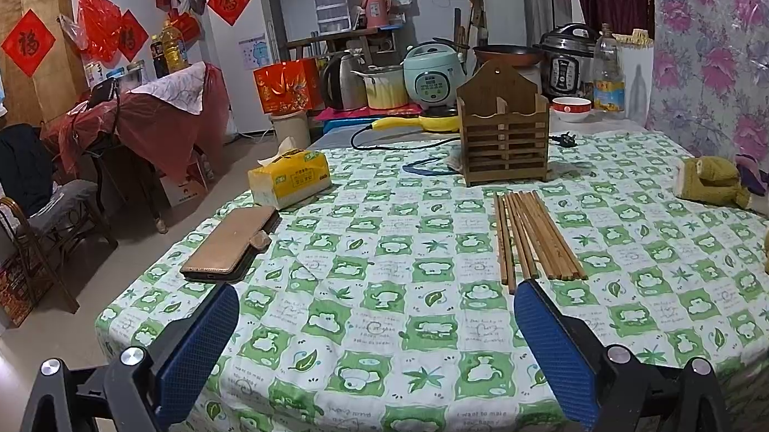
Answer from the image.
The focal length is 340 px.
> Answer with the object that is smaller in real life, the yellow tissue box at (298, 175) or the brown slatted wooden utensil holder at (504, 112).
the yellow tissue box
> Looking at this image, is the yellow tissue box at (298, 175) placed to the right or the left of the brown slatted wooden utensil holder at (504, 112)?
left
> camera frame: the location of the brown case at (225, 255) relative to the yellow tissue box at (298, 175), as left/right, up/down, forward/back distances?
left: 2.4 inches, down: 4.2 inches, back: 6.3 inches
> As seen in the frame, should the brown slatted wooden utensil holder at (504, 112) be carried up or down to reach the brown case at (225, 255)?
down
